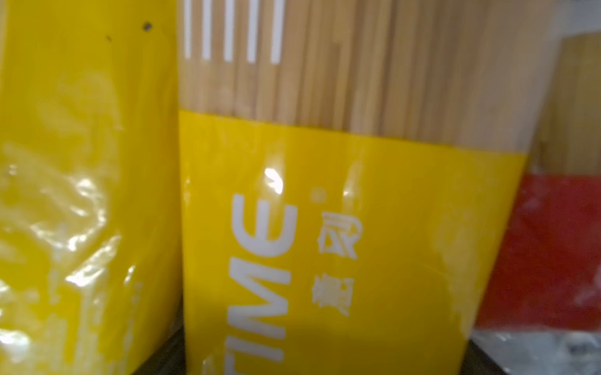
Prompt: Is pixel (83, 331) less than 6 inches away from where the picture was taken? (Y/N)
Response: Y.

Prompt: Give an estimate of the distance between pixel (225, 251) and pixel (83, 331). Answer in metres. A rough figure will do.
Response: Approximately 0.05 metres.

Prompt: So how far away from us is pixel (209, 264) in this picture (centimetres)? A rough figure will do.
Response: Approximately 7 centimetres.

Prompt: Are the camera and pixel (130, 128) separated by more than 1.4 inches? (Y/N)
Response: Y.

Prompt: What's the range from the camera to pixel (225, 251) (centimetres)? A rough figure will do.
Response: Approximately 6 centimetres.

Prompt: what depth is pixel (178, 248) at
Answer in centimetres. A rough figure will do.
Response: Approximately 8 centimetres.

